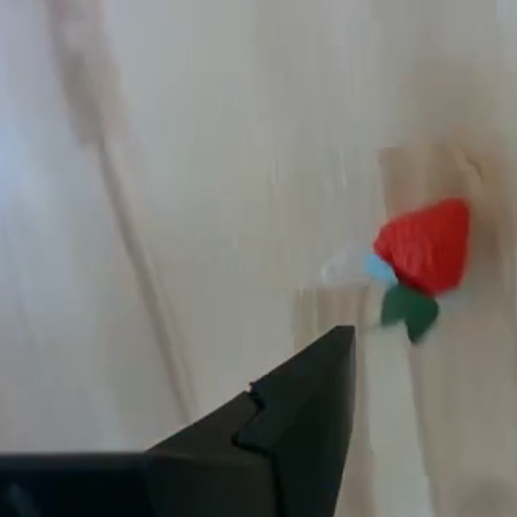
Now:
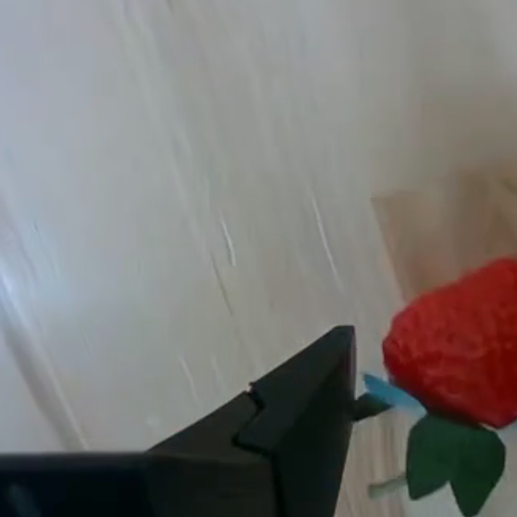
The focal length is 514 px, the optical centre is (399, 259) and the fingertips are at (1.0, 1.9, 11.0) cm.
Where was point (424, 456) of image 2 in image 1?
[392, 306]
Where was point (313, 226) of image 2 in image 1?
[337, 163]
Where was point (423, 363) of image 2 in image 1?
[397, 256]
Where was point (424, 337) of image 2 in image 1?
[399, 241]
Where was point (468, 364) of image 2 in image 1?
[423, 260]
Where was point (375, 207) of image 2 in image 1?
[378, 155]
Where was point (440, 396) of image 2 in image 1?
[404, 273]
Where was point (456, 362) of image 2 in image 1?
[416, 258]
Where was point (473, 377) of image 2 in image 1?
[425, 267]
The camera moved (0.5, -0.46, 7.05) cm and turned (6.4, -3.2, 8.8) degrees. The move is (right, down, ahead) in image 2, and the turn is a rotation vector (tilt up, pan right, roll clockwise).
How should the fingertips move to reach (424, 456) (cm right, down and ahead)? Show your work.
Same point in image 1: (392, 306)
Lens distortion: small
Corrected for the turn = (392, 306) rotated by (-6.4, 3.2, -8.8) degrees = (433, 363)
Parallax in y = 363 - 456 = -93 px
Pixels from centre = 363 - 259 = 104 px
Depth = (focal length * move down - pixels from centre * move ahead) / parallax = (514 * (-0.46) - 104 * 7.05) / (-93) = (-236.44 - 733.2) / (-93) = -969.64 / (-93) = 10.4 cm
Right of the camera = (x - centre x) * depth / focal length = (424 - 399) * 10.4 / 514 = 0.5 cm
Down from the camera = (y - centre y) * depth / focal length = (456 - 259) * 10.4 / 514 = 4.0 cm
Offset = (right, down, depth) - fingertips = (0.5, 4.0, 10.4) - (1.0, 1.9, 11.0) = (-0.5, 2.1, -0.6) cm
Between the fingers? maybe
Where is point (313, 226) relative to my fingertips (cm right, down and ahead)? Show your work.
Same point in image 1: (337, 163)
Lens distortion: small
Corrected for the turn = (337, 163) rotated by (-6.4, 3.2, -8.8) degrees = (357, 230)
Parallax in x = 357 - 313 = 44 px
Pixels from centre = 357 - 399 = -42 px
Depth = (focal length * move right - pixels from centre * move ahead) / parallax = (514 * 0.5 - (-42) * 7.05) / 44 = (257 - (-296.1)) / 44 = 553.1 / 44 = 12.6 cm
Right of the camera = (x - centre x) * depth / focal length = (313 - 399) * 12.6 / 514 = -2.1 cm
Down from the camera = (y - centre y) * depth / focal length = (226 - 259) * 12.6 / 514 = -0.8 cm
Offset = (right, down, depth) - fingertips = (-2.1, -0.8, 12.6) - (1.0, 1.9, 11.0) = (-3.1, -2.7, 1.6) cm
Between the fingers? no
